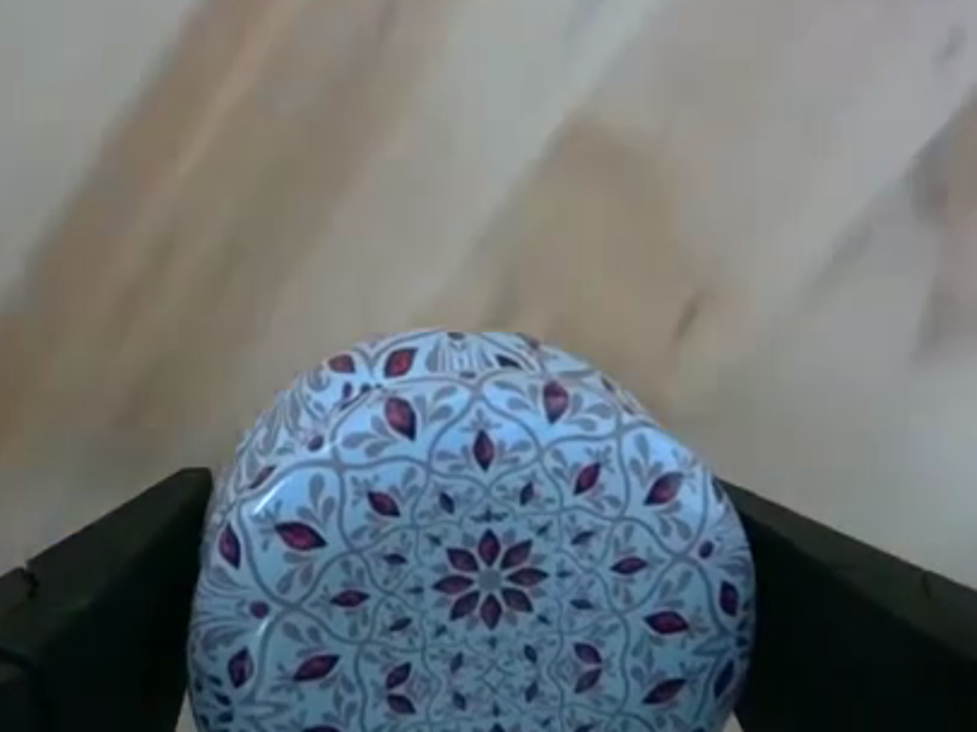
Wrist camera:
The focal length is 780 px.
Query: Quick sanity check: is the patterned holder at pixel 472,559 closer than 10 millimeters to the end effector tips?
Result: No.
